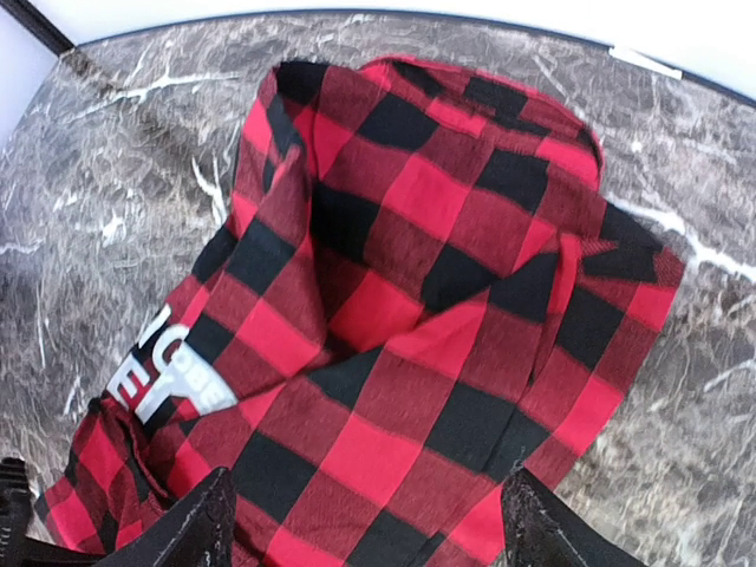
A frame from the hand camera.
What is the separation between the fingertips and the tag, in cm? 18.3
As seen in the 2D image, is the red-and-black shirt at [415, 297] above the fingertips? yes
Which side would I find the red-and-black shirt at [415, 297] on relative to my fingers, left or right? right
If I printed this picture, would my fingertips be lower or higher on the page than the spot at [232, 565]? higher
